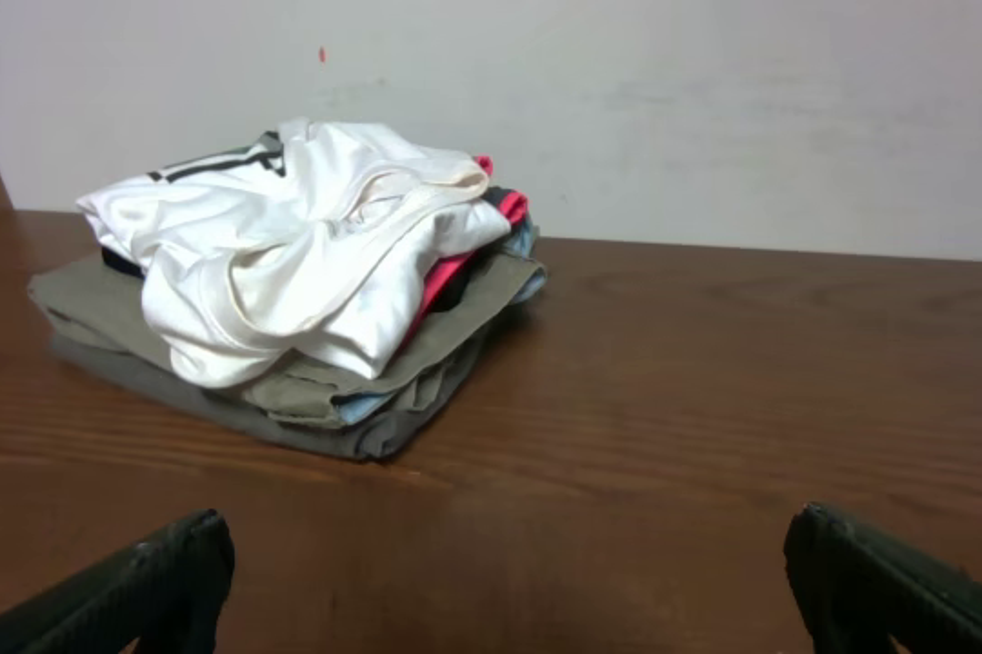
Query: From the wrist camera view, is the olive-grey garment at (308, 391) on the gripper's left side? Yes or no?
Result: yes
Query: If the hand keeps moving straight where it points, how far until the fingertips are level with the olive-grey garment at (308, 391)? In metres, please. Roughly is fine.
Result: 0.18 metres
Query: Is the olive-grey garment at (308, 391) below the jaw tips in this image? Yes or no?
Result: no
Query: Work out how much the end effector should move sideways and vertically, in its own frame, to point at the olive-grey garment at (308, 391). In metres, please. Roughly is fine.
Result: left: 0.10 metres, down: 0.09 metres
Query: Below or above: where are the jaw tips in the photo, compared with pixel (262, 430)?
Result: below
